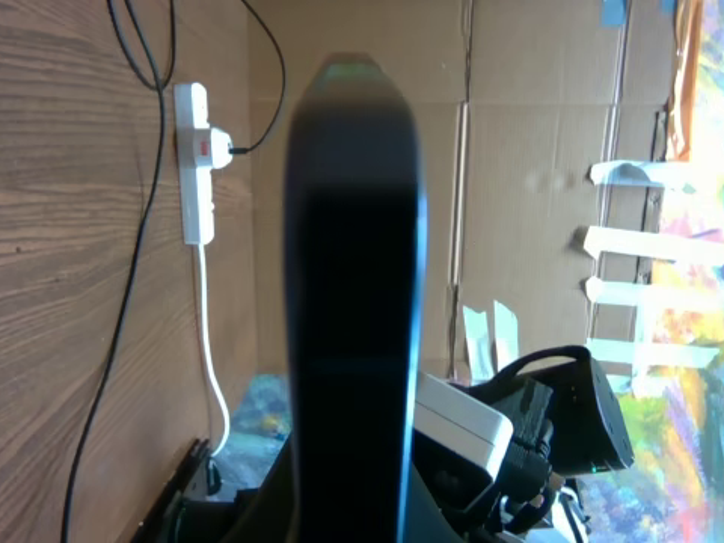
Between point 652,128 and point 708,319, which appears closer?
point 652,128

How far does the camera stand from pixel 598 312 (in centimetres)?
109.1

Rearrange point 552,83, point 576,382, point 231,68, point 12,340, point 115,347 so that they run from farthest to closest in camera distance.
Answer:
point 552,83
point 231,68
point 115,347
point 12,340
point 576,382

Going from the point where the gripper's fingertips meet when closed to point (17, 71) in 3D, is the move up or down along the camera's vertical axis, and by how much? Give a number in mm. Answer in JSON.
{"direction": "up", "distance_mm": 171}

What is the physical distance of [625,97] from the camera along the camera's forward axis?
0.995 meters

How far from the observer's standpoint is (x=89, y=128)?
0.419 meters

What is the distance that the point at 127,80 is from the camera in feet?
1.591

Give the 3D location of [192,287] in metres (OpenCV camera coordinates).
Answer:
(-0.235, 0.022, 0.676)

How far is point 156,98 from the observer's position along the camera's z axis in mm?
553

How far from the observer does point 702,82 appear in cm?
99.0

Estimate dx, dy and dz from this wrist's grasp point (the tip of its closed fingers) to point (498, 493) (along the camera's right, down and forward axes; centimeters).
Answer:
(5.3, 4.8, 8.6)

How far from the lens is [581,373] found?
0.256 metres

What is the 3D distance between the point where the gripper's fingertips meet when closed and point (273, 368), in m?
1.072

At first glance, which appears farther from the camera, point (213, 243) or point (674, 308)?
point (674, 308)

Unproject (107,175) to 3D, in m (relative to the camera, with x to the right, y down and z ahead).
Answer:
(-0.236, -0.089, 0.450)

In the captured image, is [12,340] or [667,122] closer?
[12,340]

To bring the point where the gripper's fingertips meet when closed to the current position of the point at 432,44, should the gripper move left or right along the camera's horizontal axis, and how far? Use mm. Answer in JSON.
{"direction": "right", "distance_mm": 141}

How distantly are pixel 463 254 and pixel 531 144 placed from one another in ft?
0.869

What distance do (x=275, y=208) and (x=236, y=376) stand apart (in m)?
0.360

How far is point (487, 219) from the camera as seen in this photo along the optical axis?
3.429ft

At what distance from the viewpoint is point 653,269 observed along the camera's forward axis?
107.1 cm

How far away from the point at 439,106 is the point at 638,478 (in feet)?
3.271

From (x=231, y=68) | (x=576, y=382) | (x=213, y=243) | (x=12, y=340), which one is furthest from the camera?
(x=231, y=68)

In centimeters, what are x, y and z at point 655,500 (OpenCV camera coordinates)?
(71.6, 55.8, 119.4)

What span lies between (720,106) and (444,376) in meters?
0.801

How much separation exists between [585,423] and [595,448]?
13mm

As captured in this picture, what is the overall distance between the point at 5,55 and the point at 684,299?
1.237 m
